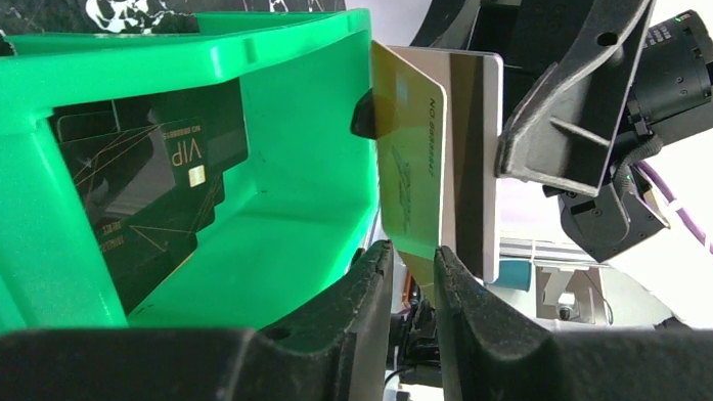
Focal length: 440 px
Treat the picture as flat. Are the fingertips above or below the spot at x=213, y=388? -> Above.
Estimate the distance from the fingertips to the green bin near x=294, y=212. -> Roughly 128 mm.
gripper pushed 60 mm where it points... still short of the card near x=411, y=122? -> No
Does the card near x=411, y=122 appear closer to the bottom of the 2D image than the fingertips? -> No.
